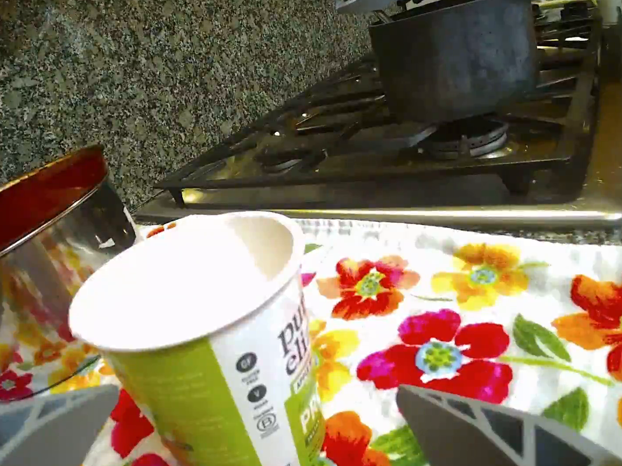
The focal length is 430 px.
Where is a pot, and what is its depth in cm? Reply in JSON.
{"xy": [457, 57], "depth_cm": 32.3}
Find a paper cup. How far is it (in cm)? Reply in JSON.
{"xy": [242, 399], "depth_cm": 13.3}
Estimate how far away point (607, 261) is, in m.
0.20
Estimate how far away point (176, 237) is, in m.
0.19
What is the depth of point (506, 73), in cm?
32.3
